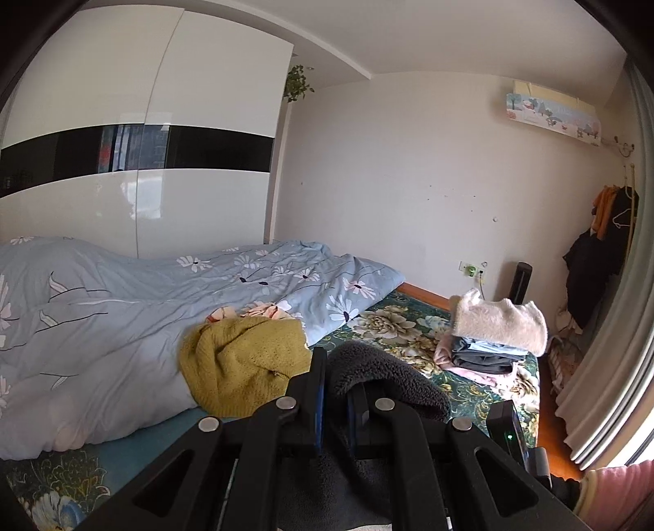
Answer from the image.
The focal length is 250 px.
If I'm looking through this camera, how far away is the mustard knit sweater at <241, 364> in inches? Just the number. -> 22.7
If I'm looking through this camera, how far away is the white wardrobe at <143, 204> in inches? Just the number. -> 49.0
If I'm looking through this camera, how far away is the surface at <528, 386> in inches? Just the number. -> 24.7
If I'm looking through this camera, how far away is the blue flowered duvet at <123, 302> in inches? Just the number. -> 24.1
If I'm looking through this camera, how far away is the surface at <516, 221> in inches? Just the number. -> 65.6
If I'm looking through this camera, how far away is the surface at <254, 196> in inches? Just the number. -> 74.7
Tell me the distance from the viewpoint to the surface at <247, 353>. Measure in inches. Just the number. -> 23.1
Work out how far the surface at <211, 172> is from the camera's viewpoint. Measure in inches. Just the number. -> 60.7
